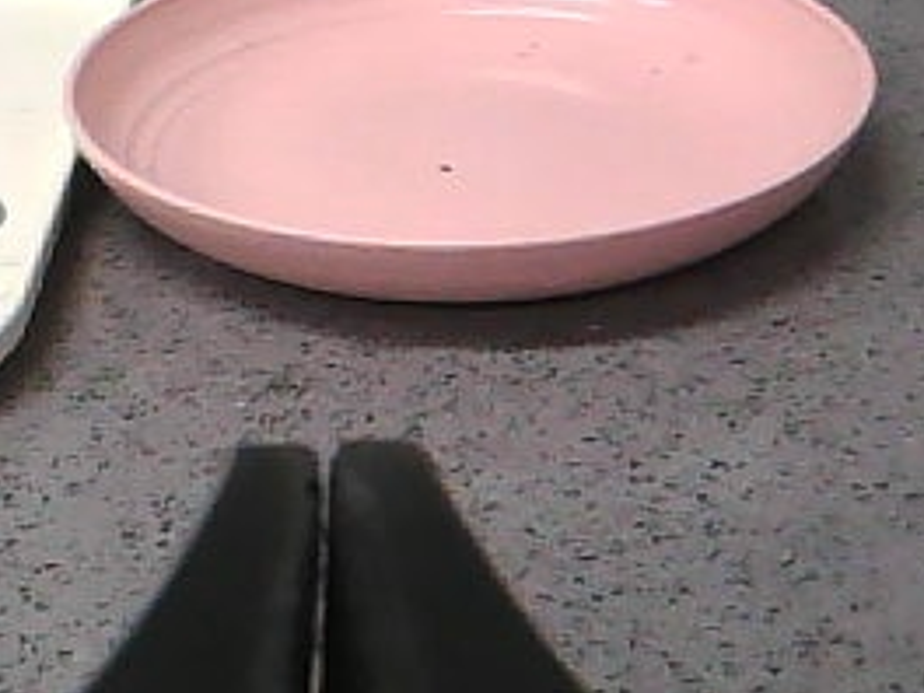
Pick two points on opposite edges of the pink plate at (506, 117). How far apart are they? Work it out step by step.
Physical size ≈ 18.5 cm
Edges: (71, 117), (862, 117)
Size in pixels = 862 - 71 = 791 px
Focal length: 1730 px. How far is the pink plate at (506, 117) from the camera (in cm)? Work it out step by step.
Distance from the camera = focal length · physical size / size in pixels = 1730 · 18.5 / 791 = 40.5 cm
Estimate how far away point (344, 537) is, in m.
0.100
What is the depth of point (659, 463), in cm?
32.0
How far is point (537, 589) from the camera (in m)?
0.291
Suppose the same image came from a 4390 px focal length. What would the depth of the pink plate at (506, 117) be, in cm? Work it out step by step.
Distance from the camera = focal length · physical size / size in pixels = 4390 · 18.5 / 791 = 102.7 cm
